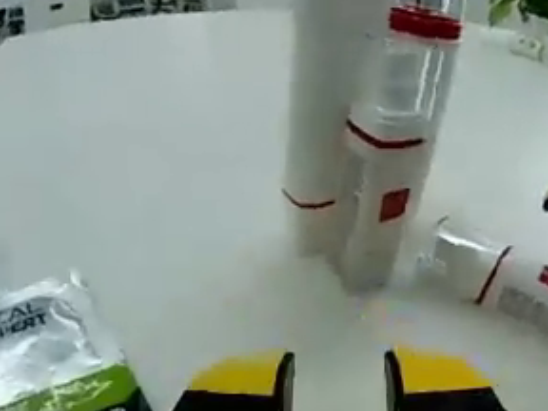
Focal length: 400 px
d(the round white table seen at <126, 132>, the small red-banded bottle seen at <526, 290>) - 32.2 cm
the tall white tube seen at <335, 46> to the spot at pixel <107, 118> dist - 27.3 cm
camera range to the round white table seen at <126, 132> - 33.5 cm
